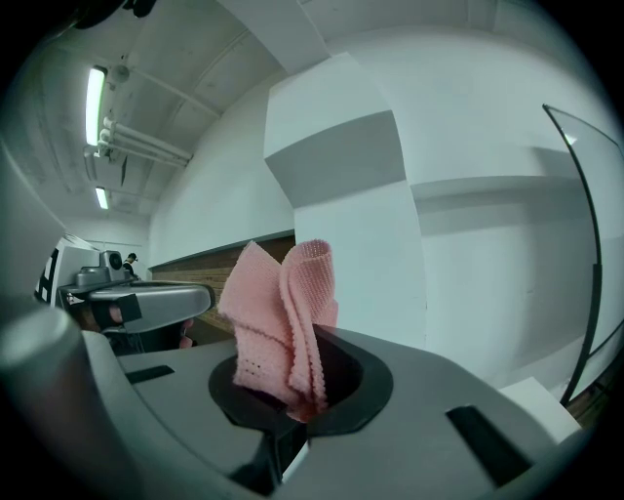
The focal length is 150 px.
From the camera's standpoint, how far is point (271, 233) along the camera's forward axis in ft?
2.192

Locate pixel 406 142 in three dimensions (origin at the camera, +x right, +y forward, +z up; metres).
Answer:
(0.334, 0.403, 0.383)

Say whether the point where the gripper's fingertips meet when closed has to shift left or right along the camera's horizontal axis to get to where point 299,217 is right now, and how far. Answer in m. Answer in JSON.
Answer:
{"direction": "left", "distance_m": 0.040}

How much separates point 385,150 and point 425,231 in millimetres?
359

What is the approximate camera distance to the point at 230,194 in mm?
843

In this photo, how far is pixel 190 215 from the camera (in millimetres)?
1128

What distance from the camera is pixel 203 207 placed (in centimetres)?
101.3

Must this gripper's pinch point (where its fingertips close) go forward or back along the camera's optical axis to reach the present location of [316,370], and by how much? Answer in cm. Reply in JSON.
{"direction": "back", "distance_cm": 3.4}

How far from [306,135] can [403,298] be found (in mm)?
541

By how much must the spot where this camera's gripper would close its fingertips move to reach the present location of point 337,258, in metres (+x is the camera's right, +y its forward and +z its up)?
(0.089, 0.357, 0.026)

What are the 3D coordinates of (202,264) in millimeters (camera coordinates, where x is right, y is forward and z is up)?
(-1039, 1202, -137)

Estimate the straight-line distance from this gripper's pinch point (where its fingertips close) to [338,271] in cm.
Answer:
36.4

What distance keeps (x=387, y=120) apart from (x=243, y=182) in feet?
2.634

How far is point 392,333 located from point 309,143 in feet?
1.986

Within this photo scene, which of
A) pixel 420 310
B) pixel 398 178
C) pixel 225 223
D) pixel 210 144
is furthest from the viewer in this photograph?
pixel 210 144

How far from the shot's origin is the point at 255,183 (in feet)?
2.449

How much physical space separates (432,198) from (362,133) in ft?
1.320

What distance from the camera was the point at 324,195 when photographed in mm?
487

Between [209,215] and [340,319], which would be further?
[209,215]

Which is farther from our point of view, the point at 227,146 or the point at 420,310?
the point at 227,146

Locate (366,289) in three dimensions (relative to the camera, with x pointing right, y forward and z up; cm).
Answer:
(16.0, 41.6, -11.9)

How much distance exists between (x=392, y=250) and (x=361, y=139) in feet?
1.060

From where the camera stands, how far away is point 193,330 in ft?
2.981

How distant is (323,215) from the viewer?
0.497 metres

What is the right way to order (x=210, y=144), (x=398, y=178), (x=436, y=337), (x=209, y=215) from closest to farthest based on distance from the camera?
(x=398, y=178) < (x=436, y=337) < (x=209, y=215) < (x=210, y=144)

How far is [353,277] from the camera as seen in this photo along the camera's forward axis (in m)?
0.436

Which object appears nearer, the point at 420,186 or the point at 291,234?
the point at 420,186
